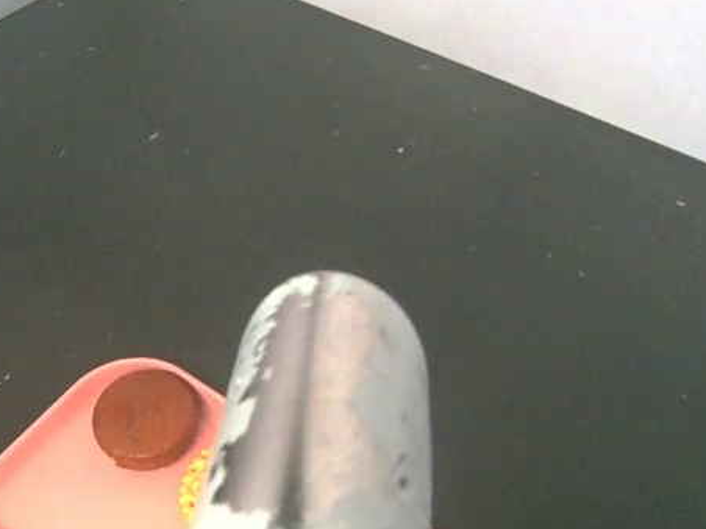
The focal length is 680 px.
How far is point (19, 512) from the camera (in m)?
0.279
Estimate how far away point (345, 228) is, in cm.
38.6
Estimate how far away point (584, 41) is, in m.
0.440
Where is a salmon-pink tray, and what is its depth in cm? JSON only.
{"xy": [63, 512], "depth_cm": 27.9}
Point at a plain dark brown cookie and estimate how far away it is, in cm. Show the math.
Location: (150, 408)
Edges: (92, 420), (200, 420)
Span in the image = 200 − 92 = 108 px
True span ≈ 4.6 cm
Distance from the camera = focal length × true span ÷ span in the image = 680 × 4.6 ÷ 108 = 29.0 cm
